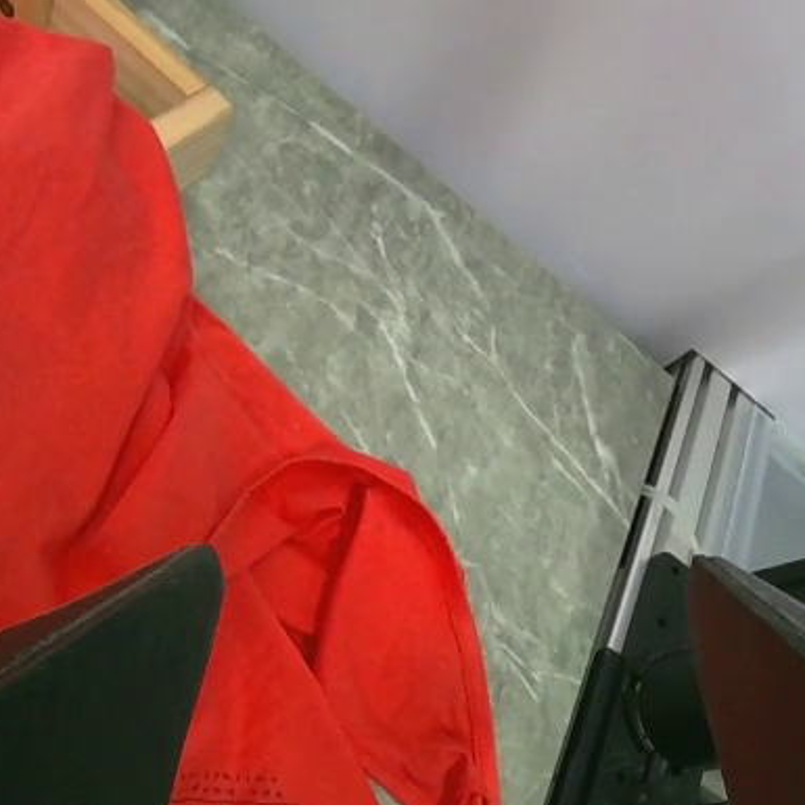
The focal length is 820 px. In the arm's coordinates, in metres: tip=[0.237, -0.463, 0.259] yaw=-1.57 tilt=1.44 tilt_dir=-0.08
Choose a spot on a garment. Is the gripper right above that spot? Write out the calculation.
Garment: pixel (42, 421)
Where the gripper would land: (152, 776)
Error right in the picture ~ -0.076 m
Error up in the picture ~ 0.105 m
Picture right, in the arm's axes = (cos(yaw), sin(yaw)) = (cos(-1.57), sin(-1.57)) = (0.001, -1.000)
Picture up, in the arm's axes = (-sin(yaw), cos(yaw)) = (1.000, 0.001)
Move = error right * picture right + error up * picture up = -0.076 * (0.001, -1.000) + 0.105 * (1.000, 0.001) = (0.105, 0.076) m
Target = tip + move = (0.237, -0.463) + (0.105, 0.076) = (0.342, -0.387) m
Distance to move = sqrt(0.105**2 + 0.076**2) = 0.130 m
Lined up (within 0.02 m)? 0.130 >= 0.02, so no
